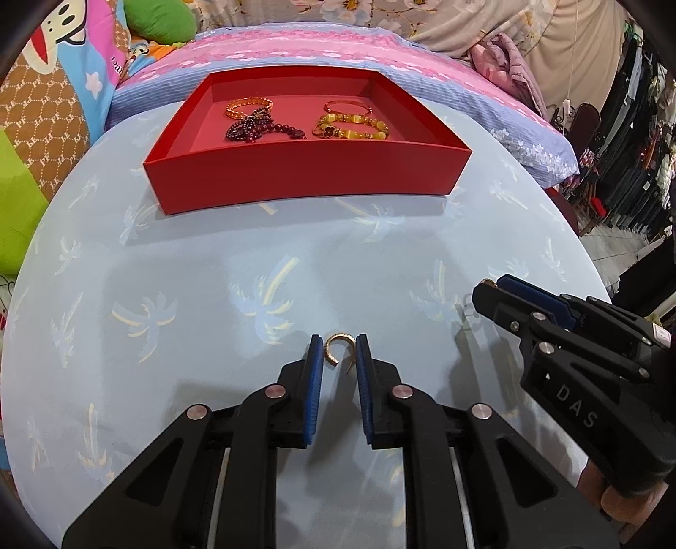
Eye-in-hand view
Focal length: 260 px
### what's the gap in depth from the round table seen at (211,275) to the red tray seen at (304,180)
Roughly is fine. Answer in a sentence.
The distance from the camera to the red tray seen at (304,180) exceeds that to the round table seen at (211,275) by 0.03 m.

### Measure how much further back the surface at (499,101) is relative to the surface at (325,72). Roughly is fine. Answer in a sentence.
Relative to the camera, the surface at (499,101) is deeper than the surface at (325,72) by 0.19 m.

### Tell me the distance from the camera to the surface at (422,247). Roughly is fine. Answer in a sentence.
Looking through the camera, the surface at (422,247) is about 0.18 m away.

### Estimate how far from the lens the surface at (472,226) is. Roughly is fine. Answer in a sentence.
The surface at (472,226) appears at a camera distance of 0.20 m.

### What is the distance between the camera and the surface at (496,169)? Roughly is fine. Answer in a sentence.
From the viewpoint of this photo, the surface at (496,169) is 0.27 m away.

